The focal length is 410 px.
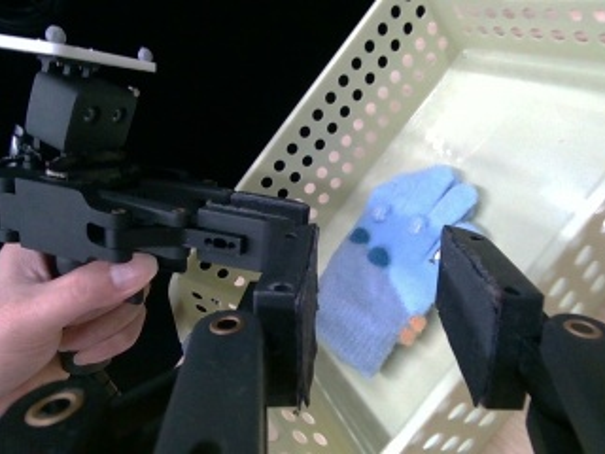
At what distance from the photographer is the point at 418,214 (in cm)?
25.0

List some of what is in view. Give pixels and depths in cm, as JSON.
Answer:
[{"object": "glove", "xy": [405, 231], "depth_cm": 24.7}]

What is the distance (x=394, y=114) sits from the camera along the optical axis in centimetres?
31.5

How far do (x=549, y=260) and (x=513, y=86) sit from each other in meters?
0.189

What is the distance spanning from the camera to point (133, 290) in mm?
188

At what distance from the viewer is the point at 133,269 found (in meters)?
0.183

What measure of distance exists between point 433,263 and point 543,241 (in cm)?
5.9

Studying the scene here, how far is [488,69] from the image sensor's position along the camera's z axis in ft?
0.946

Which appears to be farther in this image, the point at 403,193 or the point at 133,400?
the point at 403,193

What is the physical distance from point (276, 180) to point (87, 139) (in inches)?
5.15

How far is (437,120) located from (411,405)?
0.201 m

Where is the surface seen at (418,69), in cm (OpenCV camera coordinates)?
(8.9, -12.1, 30.7)

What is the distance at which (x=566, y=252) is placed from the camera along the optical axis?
124 millimetres

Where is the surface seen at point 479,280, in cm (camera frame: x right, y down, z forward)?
(3.5, 1.1, 7.8)

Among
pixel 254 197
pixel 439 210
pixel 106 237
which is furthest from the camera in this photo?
pixel 439 210

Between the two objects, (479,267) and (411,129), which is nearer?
(479,267)

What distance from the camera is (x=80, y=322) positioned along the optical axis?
0.214 meters

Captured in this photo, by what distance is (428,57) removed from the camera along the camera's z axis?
30.6 cm
